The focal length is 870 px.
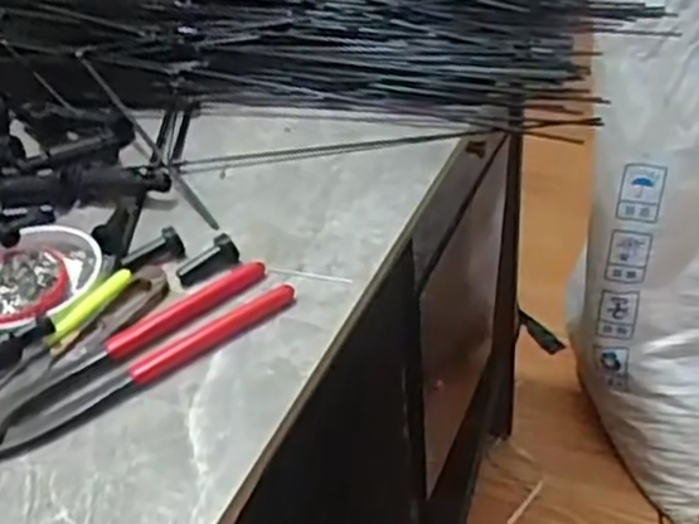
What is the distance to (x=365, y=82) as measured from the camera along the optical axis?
2.238 ft

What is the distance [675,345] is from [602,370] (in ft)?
0.359

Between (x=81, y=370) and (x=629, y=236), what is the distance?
849 millimetres

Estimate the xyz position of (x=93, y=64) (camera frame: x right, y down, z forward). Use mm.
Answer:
(-202, -157, 708)

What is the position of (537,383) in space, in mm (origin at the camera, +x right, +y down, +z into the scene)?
(332, 215, 1513)

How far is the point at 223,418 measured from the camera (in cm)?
44.6

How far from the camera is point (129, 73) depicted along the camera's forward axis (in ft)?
2.308

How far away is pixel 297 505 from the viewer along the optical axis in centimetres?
110.8

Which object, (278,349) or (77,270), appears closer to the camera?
(278,349)

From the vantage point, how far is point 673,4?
40.45 inches

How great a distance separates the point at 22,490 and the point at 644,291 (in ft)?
3.088

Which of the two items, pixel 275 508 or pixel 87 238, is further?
pixel 275 508

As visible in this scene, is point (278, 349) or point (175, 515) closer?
point (175, 515)

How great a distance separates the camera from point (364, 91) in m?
0.682

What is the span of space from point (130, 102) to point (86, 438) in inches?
12.91

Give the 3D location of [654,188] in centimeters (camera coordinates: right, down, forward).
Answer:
(39.5, -9.6, 109.9)

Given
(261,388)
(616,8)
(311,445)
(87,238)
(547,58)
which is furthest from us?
(311,445)

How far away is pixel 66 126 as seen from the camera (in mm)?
696

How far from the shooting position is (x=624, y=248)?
3.779 ft

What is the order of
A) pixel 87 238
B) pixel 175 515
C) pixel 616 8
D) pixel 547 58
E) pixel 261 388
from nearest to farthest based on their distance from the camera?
pixel 175 515 < pixel 261 388 < pixel 87 238 < pixel 547 58 < pixel 616 8

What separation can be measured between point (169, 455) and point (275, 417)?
0.055 m

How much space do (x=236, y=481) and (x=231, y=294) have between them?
0.429 feet

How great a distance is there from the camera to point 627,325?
1.201 metres
